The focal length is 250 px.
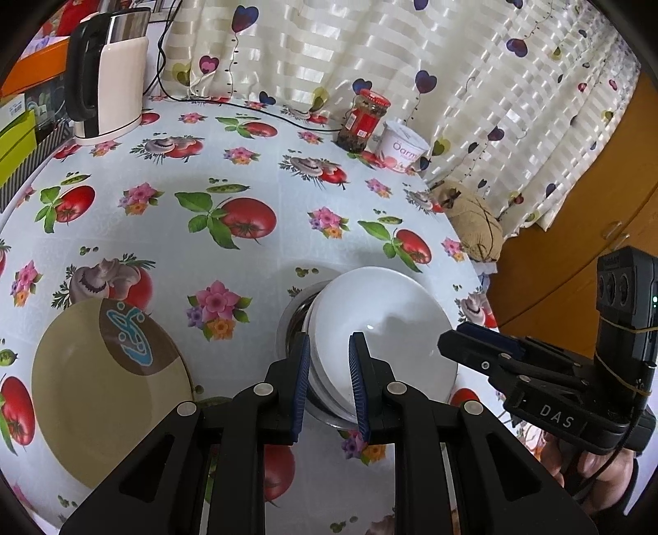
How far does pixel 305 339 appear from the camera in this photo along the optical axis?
0.113 metres

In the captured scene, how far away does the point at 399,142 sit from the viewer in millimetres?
451

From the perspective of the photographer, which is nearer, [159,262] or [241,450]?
[241,450]

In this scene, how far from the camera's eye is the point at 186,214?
24.4 cm

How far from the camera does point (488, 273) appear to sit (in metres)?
0.793

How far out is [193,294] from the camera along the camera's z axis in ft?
0.667

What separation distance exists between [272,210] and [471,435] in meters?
0.294

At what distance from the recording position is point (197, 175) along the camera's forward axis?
28.2 cm

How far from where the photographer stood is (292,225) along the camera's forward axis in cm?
29.4

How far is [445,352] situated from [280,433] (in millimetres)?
126

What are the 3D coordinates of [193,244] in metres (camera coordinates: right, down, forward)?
(-0.135, -0.033, 0.230)

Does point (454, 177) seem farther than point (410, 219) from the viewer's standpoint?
Yes

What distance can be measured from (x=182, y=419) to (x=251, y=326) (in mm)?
153

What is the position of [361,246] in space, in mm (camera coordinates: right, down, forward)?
(44, -39, 322)

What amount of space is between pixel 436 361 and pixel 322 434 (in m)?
0.109

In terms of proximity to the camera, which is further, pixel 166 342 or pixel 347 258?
pixel 347 258

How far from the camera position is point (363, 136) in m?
0.447
